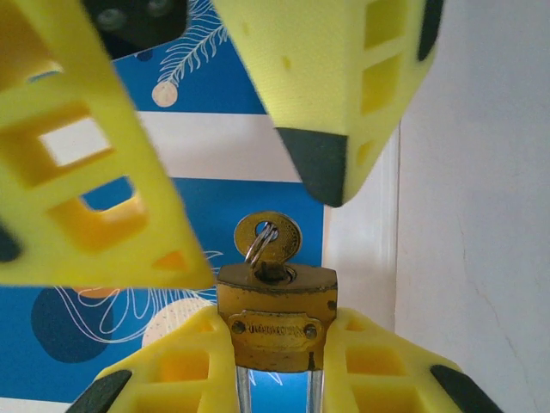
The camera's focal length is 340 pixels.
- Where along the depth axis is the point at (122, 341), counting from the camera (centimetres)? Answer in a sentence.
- From where the picture was taken, the point at (122, 341) is about 60.5cm away.
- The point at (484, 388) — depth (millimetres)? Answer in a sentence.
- In this image, the depth of the point at (484, 388) is roughly 301mm.
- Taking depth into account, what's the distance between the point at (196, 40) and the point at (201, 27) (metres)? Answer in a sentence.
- The vector from the point at (196, 40) to the point at (201, 27) has a length of 0.026m.
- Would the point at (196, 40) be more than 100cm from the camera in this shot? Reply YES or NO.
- NO.
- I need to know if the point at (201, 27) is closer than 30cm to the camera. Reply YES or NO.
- NO.
